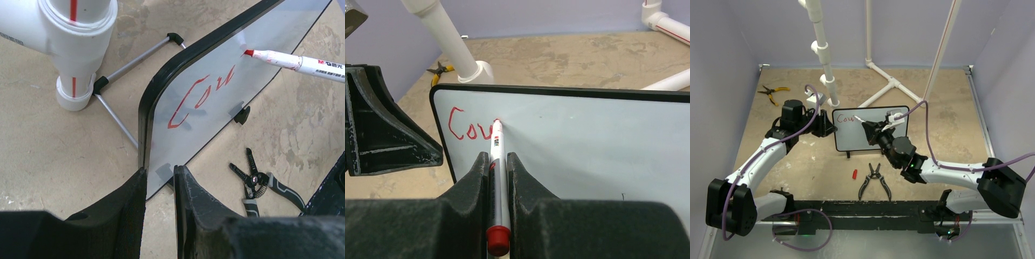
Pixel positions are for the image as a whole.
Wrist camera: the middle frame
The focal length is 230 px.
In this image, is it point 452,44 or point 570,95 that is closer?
point 570,95

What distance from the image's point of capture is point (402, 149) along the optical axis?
22.6cm

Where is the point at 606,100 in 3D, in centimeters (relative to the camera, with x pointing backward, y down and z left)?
(-16.0, -2.0, -5.9)

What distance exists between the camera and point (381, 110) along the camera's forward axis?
20.6 centimetres

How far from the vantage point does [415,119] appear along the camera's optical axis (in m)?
0.573

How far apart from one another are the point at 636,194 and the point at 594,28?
1.704ft

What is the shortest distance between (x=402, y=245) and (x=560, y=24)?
679mm

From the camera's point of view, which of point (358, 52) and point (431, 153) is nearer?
point (431, 153)

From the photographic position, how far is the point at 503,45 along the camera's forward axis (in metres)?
0.663

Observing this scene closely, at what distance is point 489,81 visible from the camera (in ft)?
0.933

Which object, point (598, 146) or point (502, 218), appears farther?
point (598, 146)

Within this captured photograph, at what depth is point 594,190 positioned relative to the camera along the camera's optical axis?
0.639 ft

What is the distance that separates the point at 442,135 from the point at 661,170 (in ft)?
0.677

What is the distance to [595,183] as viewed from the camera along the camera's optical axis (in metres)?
0.192

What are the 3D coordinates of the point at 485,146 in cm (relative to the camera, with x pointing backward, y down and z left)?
(-23.4, 1.7, 3.3)

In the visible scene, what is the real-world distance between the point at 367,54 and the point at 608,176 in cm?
65.9

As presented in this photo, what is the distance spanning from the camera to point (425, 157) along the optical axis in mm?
237
